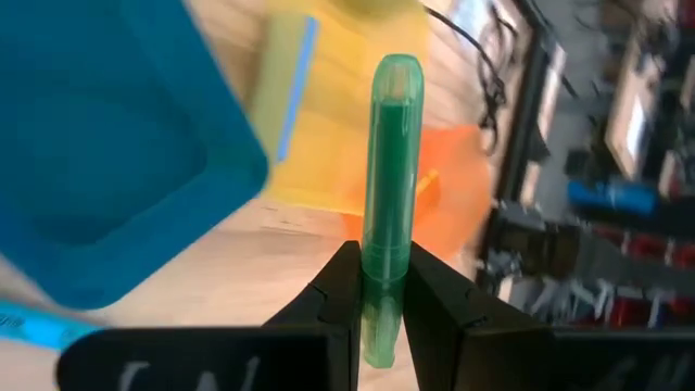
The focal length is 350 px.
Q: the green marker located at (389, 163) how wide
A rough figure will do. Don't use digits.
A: One centimetre.
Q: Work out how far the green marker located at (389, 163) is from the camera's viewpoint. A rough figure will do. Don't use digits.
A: Eight centimetres.
